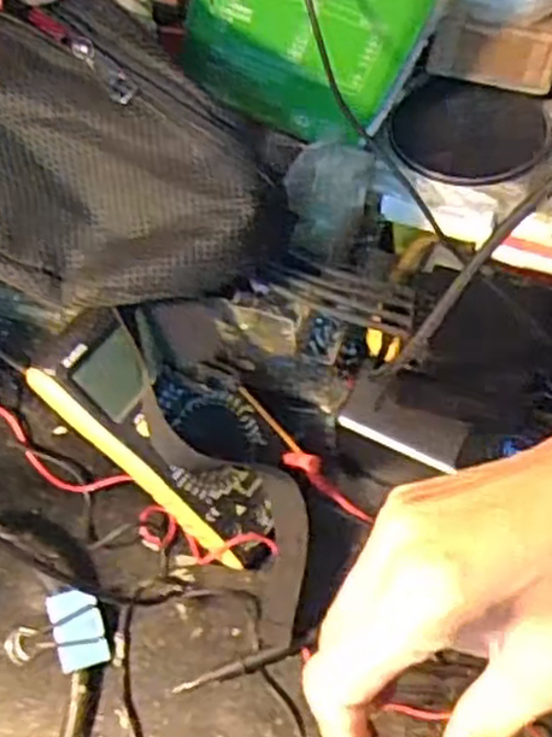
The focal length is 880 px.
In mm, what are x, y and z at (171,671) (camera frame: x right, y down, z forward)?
(-59, 170, 491)

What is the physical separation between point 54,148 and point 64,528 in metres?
0.24

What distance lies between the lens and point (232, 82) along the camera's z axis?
20.87 inches

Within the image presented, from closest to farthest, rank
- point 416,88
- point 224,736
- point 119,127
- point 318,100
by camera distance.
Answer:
point 119,127 < point 224,736 < point 318,100 < point 416,88

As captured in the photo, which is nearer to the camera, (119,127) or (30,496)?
(119,127)

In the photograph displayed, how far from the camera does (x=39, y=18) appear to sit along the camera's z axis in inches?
17.37

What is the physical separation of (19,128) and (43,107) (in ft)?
0.05

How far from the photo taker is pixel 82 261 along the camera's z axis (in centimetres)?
43.4

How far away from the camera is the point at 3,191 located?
41.5 cm

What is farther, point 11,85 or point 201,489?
point 201,489

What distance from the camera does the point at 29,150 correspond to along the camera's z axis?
42.1cm

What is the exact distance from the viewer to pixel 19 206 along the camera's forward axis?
42.0cm

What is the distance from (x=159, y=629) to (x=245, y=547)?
0.07m

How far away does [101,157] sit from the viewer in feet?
1.39

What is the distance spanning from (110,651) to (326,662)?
0.23 meters

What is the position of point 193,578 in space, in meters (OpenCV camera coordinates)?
(-0.049, 0.125, 0.519)

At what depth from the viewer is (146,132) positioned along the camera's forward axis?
417mm

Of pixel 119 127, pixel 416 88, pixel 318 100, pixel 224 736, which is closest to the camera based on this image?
pixel 119 127

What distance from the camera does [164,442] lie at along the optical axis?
1.575 ft

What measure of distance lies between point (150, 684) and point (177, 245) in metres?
0.24

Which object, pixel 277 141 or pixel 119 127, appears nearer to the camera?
pixel 119 127

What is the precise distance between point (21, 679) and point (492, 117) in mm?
450

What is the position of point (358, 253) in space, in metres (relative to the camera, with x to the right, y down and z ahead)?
(0.055, -0.077, 0.592)
